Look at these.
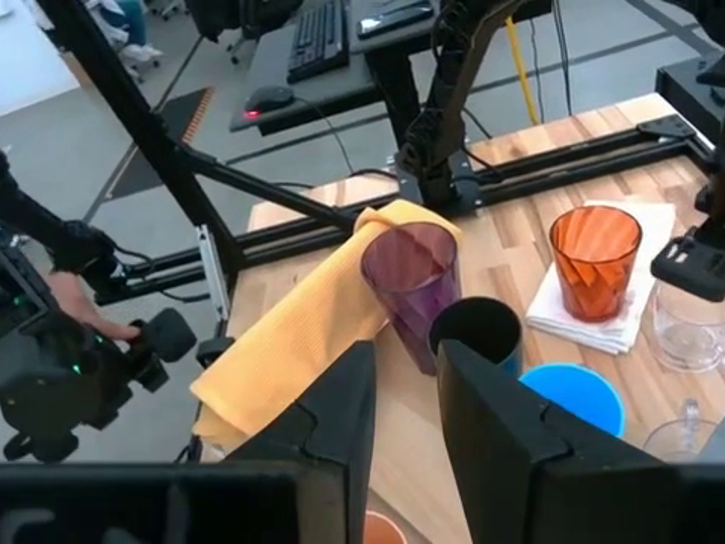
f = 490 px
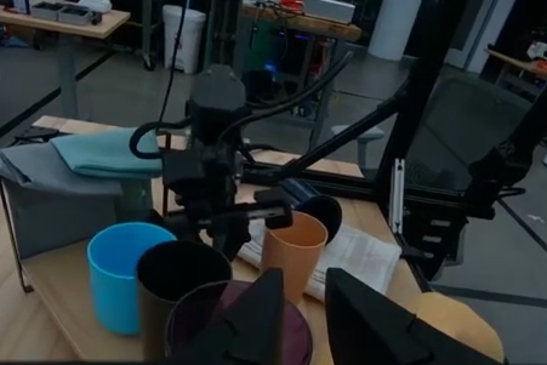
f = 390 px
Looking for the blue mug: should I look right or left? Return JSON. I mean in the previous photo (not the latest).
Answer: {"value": "right"}
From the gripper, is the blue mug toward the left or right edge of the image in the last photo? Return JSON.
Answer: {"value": "left"}
